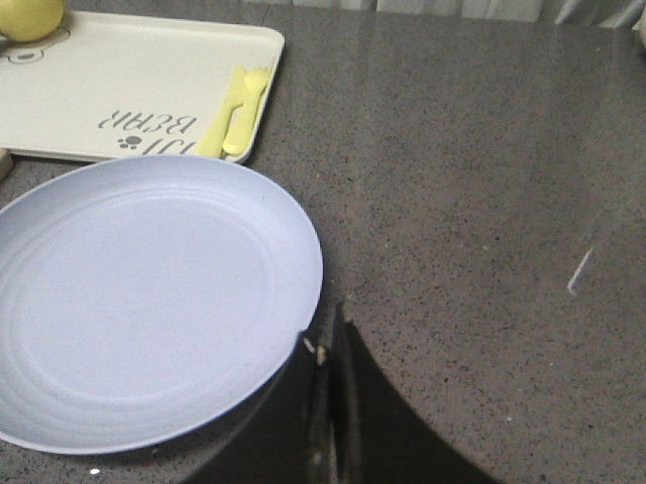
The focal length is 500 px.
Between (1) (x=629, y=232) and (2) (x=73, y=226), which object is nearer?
(2) (x=73, y=226)

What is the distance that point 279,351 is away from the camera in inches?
11.07

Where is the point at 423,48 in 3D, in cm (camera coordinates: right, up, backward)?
(12.3, 21.6, -59.5)

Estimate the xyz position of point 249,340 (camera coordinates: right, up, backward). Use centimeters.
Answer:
(-4.3, -6.7, -30.3)

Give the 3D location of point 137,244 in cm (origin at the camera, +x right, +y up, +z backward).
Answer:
(-12.9, -1.0, -35.4)

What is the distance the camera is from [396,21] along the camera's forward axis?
2.118 feet

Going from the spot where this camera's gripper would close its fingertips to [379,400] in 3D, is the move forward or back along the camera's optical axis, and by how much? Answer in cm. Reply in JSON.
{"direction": "back", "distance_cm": 3.5}

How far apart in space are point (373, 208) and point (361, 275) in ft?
0.23

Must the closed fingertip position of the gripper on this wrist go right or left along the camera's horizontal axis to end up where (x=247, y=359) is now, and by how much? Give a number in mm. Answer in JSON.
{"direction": "left", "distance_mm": 45}

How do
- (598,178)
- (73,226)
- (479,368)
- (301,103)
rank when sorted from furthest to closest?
(301,103)
(598,178)
(73,226)
(479,368)

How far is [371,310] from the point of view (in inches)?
12.90

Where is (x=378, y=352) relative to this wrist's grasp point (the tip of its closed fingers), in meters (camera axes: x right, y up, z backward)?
(0.033, -0.043, -0.190)

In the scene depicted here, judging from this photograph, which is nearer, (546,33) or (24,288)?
(24,288)

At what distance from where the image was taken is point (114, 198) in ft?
1.23

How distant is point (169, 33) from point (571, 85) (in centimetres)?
45.7

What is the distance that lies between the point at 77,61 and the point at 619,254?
540 millimetres

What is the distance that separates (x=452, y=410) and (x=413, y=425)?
228 mm

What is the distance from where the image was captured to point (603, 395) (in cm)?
29.2

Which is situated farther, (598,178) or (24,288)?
(598,178)

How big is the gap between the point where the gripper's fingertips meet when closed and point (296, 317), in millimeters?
184

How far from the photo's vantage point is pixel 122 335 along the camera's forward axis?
1.000 ft

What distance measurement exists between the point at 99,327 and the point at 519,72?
502 mm

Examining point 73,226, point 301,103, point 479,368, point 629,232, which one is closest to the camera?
point 479,368

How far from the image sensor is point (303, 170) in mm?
425

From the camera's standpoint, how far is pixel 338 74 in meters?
0.54

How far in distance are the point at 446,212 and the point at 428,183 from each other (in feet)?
0.12

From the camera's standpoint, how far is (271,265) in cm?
34.1
